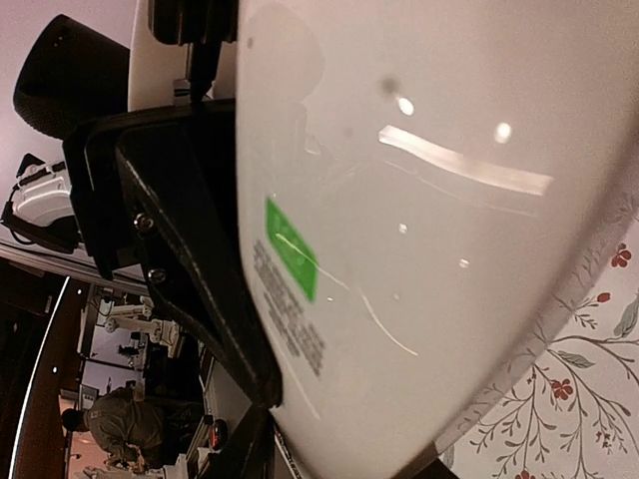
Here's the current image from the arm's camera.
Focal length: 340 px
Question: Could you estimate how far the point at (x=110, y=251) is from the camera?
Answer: About 112mm.

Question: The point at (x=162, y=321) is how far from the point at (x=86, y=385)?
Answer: About 2731mm.

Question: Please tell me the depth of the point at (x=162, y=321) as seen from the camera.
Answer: About 1327mm.

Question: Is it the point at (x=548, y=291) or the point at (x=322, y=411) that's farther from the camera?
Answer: The point at (x=322, y=411).

